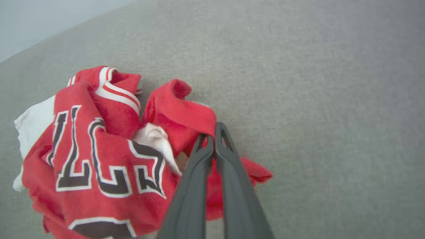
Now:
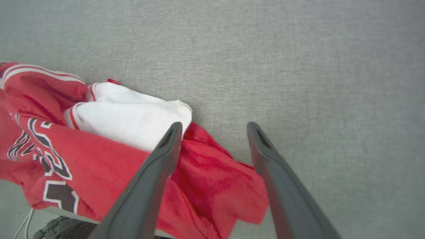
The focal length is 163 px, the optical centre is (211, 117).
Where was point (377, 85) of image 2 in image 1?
[369, 131]
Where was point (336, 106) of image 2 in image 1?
[332, 160]
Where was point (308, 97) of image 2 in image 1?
[300, 154]
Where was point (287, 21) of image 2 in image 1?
[265, 80]
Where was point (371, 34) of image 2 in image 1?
[350, 80]
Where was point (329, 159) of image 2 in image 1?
[337, 221]
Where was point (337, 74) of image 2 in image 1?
[325, 126]
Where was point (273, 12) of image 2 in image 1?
[251, 73]
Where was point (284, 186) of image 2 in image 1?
on the gripper
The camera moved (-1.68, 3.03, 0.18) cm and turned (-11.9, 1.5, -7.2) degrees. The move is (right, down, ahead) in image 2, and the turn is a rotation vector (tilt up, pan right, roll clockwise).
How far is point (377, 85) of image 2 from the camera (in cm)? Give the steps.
Same point in image 1: (369, 131)
Lens distortion: too large to triangulate
Estimated depth ≈ 14.1 cm
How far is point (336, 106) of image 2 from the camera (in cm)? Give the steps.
Same point in image 1: (332, 160)
Lens distortion: small
With the camera's turn undone = (332, 160) rotated by (11.9, -1.5, 7.2) degrees = (317, 138)
Shift in y = 138 - 106 = 32 px
Pixels from centre = 138 - 117 = 21 px
Depth = (focal length · move down - pixels from centre · move ahead) / shift = (163 · 3.03 - 21 · 0.18) / 32 = (493.89 - 3.78) / 32 = 490.11 / 32 = 15.3 cm
